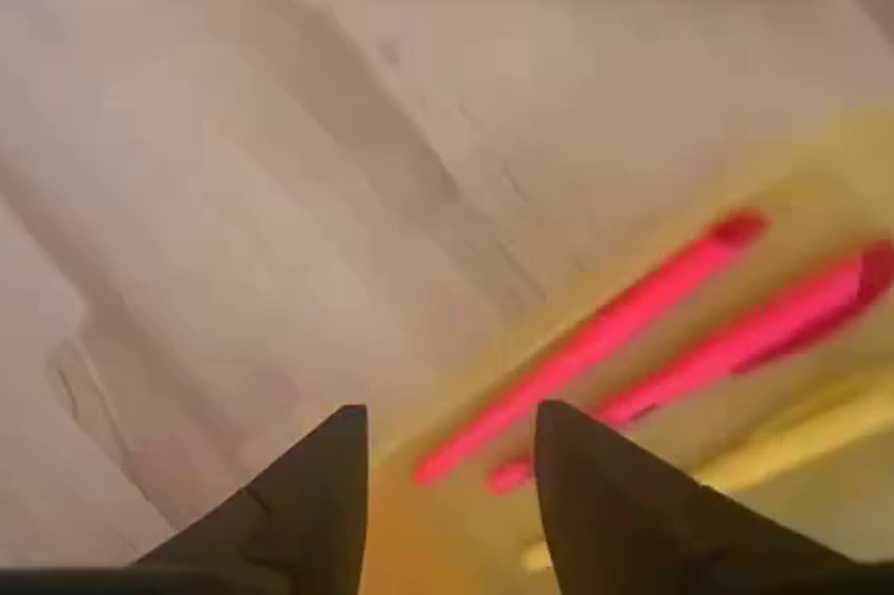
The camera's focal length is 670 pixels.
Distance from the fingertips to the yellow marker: 0.145 m.
